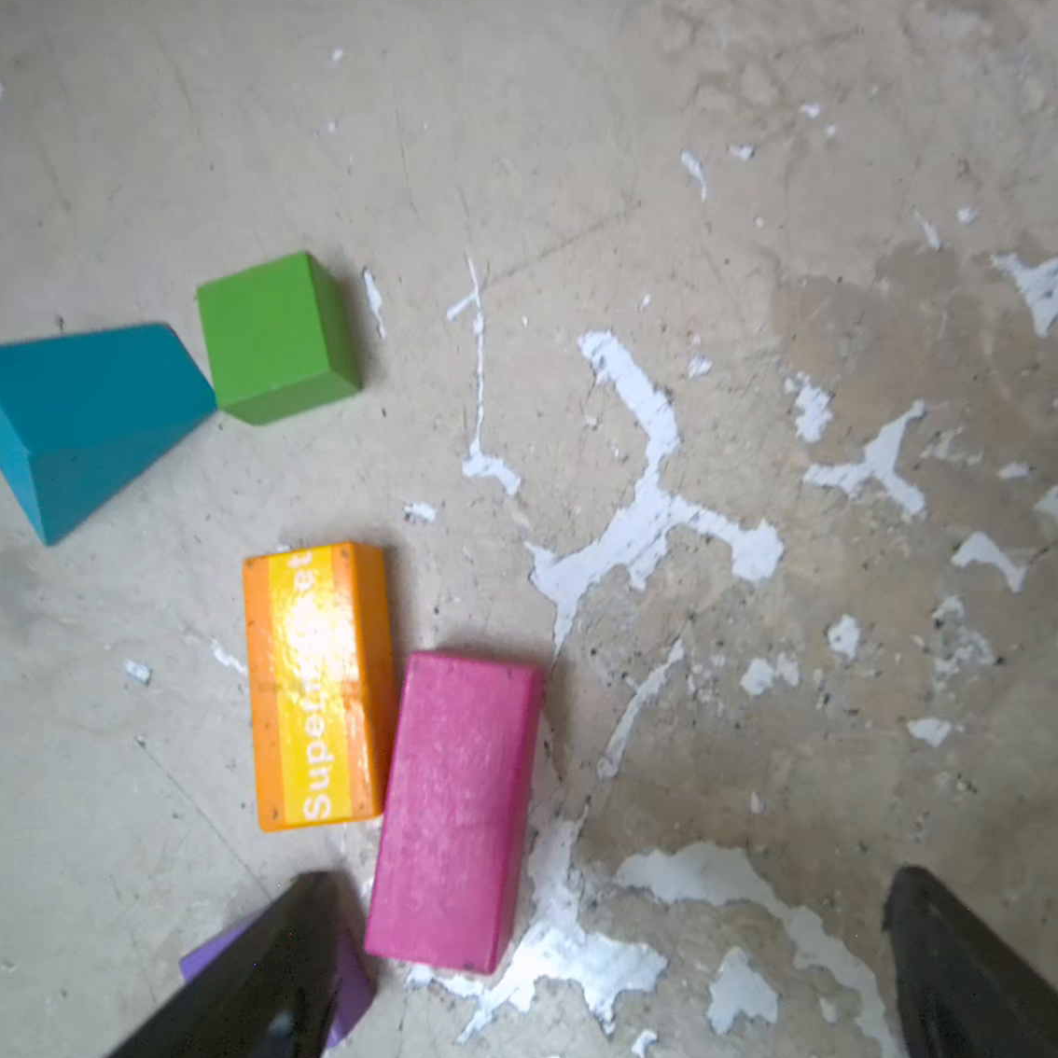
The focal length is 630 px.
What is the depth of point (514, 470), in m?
0.158
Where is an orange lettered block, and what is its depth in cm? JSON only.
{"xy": [315, 687], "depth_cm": 14.1}
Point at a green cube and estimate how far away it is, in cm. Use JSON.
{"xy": [278, 338], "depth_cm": 15.1}
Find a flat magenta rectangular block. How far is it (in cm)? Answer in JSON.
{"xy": [458, 808], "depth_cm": 13.6}
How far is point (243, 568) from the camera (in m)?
0.146
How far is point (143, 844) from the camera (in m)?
0.156
